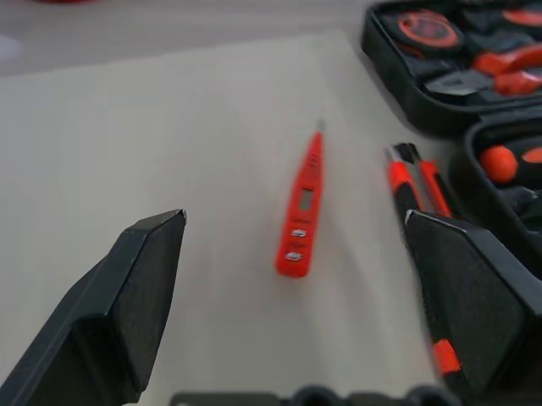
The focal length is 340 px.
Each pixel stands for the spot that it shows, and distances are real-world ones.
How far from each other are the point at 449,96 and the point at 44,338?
0.25 metres

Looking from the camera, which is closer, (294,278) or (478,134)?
(294,278)

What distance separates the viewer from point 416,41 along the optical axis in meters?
0.26

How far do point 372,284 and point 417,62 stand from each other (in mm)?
174

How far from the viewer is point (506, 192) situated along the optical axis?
18.3 centimetres

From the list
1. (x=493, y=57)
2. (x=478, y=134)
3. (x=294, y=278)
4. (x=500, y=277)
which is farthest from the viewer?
(x=493, y=57)

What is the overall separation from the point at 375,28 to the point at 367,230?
181mm

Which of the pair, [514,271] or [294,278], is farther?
[294,278]

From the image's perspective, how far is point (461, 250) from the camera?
76 millimetres

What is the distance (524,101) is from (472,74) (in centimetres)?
4.0

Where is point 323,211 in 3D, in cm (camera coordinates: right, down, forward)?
(3.0, 0.5, 18.7)

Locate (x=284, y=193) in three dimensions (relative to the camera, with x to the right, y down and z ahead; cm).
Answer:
(0.8, -0.6, 19.3)

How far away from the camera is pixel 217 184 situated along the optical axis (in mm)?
195

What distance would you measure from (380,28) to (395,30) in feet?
0.04

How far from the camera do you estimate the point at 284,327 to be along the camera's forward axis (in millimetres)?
151

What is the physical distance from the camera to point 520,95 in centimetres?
22.8

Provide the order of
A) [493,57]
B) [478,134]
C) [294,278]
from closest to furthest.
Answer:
[294,278] → [478,134] → [493,57]

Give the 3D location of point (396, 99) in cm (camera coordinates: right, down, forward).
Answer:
(9.3, -7.7, 24.8)

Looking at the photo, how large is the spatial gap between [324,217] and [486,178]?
90 millimetres

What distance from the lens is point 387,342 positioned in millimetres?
151

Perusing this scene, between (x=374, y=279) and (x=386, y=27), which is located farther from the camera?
(x=386, y=27)

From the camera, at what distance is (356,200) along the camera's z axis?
0.19m

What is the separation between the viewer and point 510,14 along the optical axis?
0.29m
